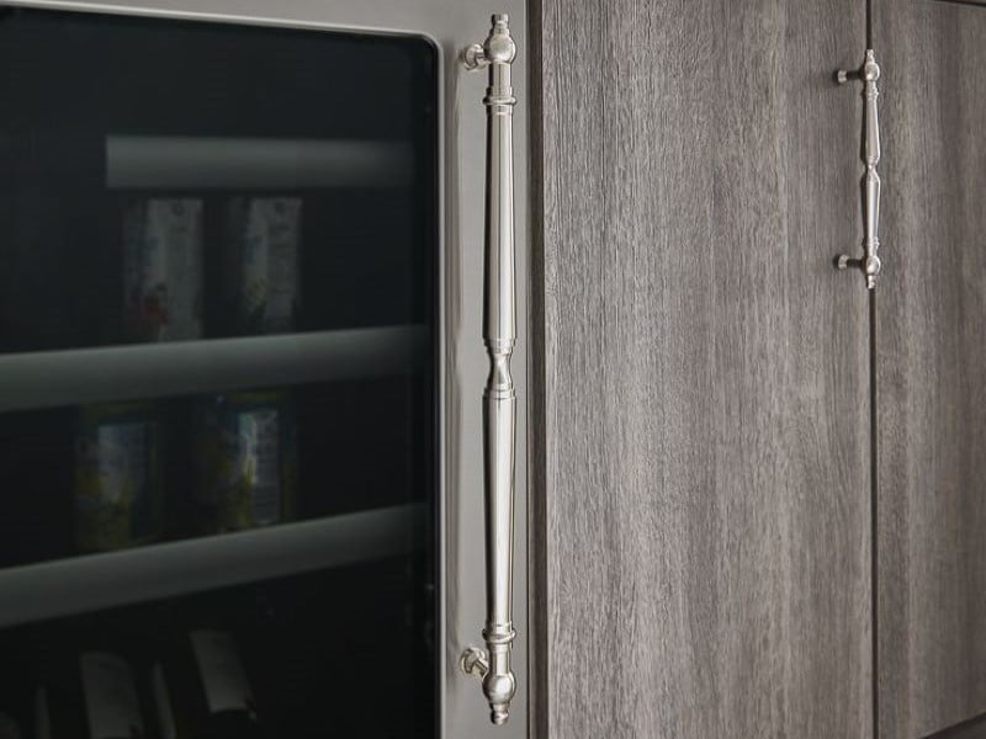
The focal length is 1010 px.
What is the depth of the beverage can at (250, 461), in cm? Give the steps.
Endpoints: (243, 392), (243, 530)
True span ~ 9.6 cm
Span in pixels = 530 - 392 = 138 px
Distance = focal length * true span / span in pixels = 1010 * 9.6 / 138 = 70.3 cm
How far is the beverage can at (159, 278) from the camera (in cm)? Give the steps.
Endpoints: (163, 198), (163, 341)
True span ~ 9.5 cm
Span in pixels = 341 - 198 = 143 px
Distance = focal length * true span / span in pixels = 1010 * 9.5 / 143 = 67.1 cm
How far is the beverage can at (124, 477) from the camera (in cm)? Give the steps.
Endpoints: (116, 404), (124, 548)
True span ~ 9.4 cm
Span in pixels = sqrt((124 - 116)**2 + (548 - 404)**2) = 144 px
Distance = focal length * true span / span in pixels = 1010 * 9.4 / 144 = 65.9 cm
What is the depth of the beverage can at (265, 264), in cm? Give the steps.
Endpoints: (265, 196), (265, 333)
True span ~ 9.5 cm
Span in pixels = 333 - 196 = 137 px
Distance = focal length * true span / span in pixels = 1010 * 9.5 / 137 = 70.0 cm
